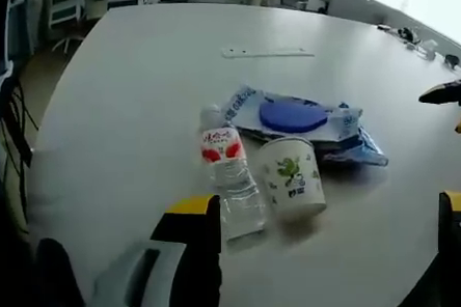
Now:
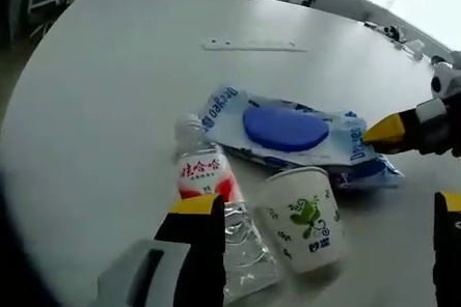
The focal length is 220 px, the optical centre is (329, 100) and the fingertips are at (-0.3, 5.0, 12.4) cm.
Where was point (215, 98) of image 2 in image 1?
[238, 95]
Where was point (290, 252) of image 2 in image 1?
[276, 199]
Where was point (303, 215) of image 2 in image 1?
[287, 169]
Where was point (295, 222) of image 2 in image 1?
[280, 174]
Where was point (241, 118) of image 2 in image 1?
[258, 110]
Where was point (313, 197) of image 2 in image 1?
[295, 157]
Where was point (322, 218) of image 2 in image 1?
[300, 173]
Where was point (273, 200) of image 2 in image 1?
[267, 159]
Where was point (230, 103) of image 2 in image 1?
[250, 99]
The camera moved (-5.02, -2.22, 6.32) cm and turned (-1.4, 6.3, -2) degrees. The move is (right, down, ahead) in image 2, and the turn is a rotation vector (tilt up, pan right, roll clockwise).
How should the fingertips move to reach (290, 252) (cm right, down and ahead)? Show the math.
Match in image 1: (276, 199)
Lens distortion: too large to triangulate
Estimated depth ≈ 13.5 cm
Right of the camera ≈ -3.0 cm
Down from the camera ≈ 11.5 cm
Offset = (right, down, depth) − fingertips = (-3.0, 11.5, 13.5) − (-0.3, 5.0, 12.4) = (-2.7, 6.5, 1.1) cm
Would the fingertips close on that exact spot? no
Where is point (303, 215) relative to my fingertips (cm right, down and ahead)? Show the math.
Match in image 1: (287, 169)
Lens distortion: too large to triangulate
Estimated depth ≈ 14.9 cm
Right of the camera ≈ -2.0 cm
Down from the camera ≈ 8.7 cm
Offset = (right, down, depth) − fingertips = (-2.0, 8.7, 14.9) − (-0.3, 5.0, 12.4) = (-1.7, 3.7, 2.5) cm
Would the fingertips close on that exact spot? no
